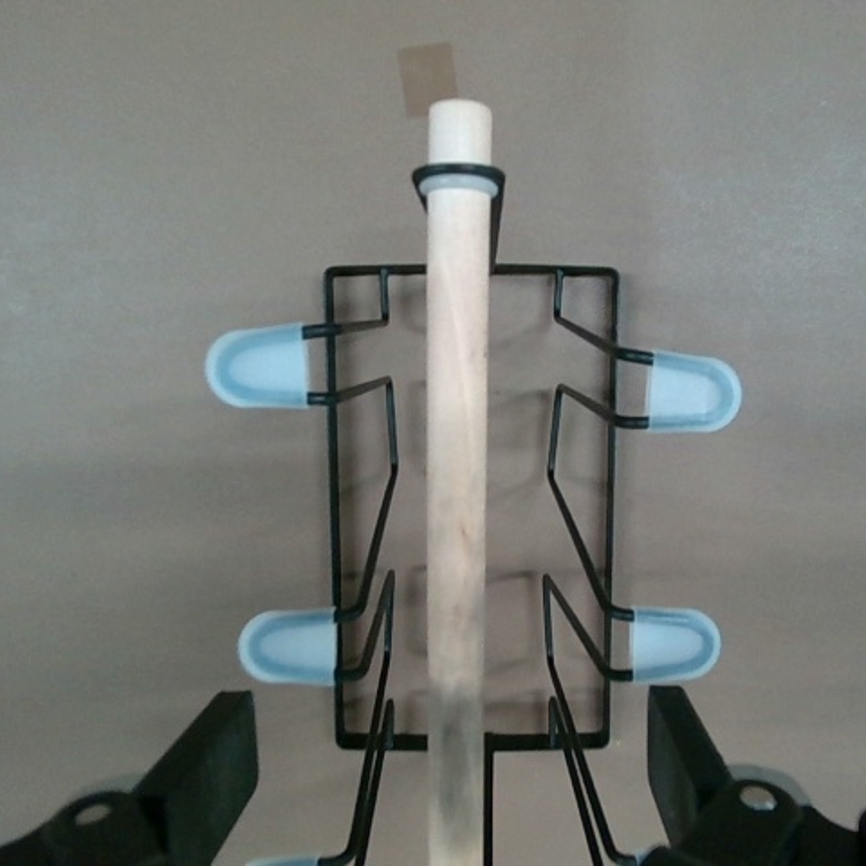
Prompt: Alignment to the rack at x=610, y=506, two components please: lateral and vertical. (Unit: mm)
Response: Right: 63 mm; up: 17 mm

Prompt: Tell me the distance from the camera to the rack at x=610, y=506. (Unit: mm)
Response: 328 mm

